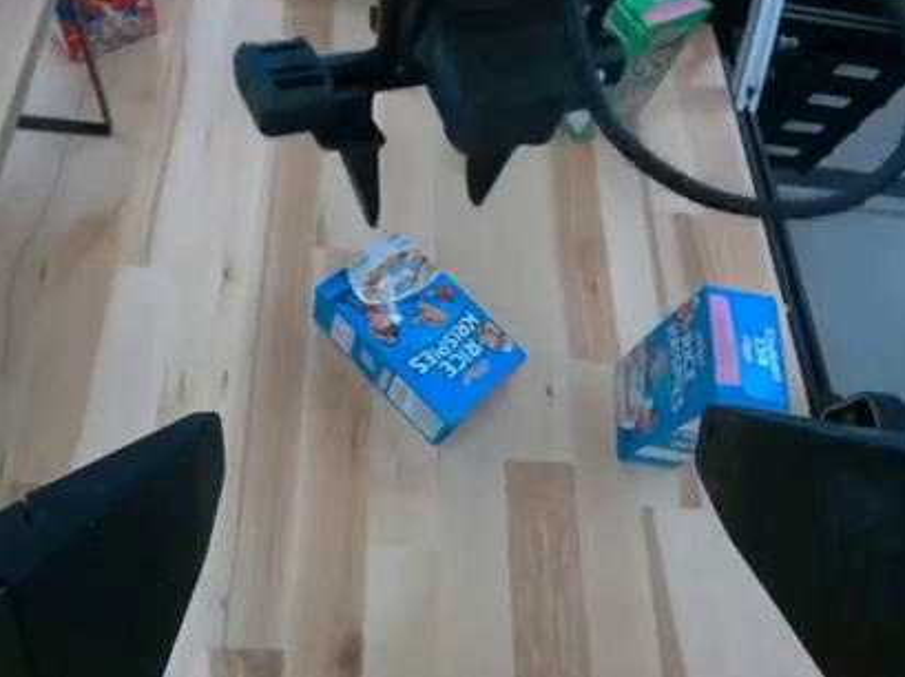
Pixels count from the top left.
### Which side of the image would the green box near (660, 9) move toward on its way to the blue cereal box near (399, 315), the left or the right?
left

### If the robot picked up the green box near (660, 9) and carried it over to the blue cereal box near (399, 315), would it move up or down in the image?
down

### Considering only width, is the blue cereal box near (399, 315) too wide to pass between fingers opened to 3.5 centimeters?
Yes

